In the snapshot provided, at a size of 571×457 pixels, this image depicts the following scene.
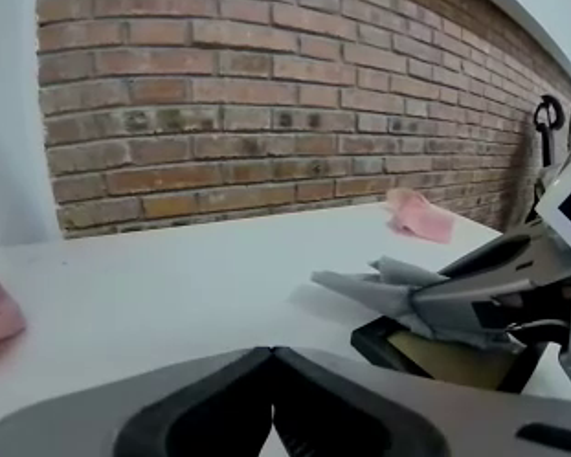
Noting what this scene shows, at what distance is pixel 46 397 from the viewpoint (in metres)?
0.127

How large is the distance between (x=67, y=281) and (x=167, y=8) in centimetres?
51.0

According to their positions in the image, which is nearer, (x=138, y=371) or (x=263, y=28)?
(x=138, y=371)

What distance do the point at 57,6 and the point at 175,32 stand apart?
0.767 ft

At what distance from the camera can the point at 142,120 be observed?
470 mm

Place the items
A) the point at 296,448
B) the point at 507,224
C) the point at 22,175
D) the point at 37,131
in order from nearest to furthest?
the point at 296,448
the point at 22,175
the point at 37,131
the point at 507,224

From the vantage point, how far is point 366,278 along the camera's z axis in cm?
22.4

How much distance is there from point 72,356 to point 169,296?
97mm

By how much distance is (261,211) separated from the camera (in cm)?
66.0

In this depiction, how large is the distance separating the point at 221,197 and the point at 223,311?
1.340 ft

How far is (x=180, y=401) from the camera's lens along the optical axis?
6.6 cm

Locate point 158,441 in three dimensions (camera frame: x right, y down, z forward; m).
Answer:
(-0.027, 0.048, 0.050)

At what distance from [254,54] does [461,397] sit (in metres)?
0.624

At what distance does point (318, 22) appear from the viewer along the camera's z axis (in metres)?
0.547

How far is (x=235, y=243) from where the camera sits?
0.342m

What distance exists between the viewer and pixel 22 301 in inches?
7.74

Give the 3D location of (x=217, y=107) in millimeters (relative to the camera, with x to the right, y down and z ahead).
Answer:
(-139, -250, 526)

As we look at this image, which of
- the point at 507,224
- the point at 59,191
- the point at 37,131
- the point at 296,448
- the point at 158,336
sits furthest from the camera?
the point at 507,224

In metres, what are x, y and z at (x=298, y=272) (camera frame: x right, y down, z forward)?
(0.014, 0.046, 0.289)

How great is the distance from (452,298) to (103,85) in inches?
23.48

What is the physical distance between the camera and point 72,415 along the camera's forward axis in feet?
0.172

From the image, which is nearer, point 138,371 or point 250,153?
point 138,371
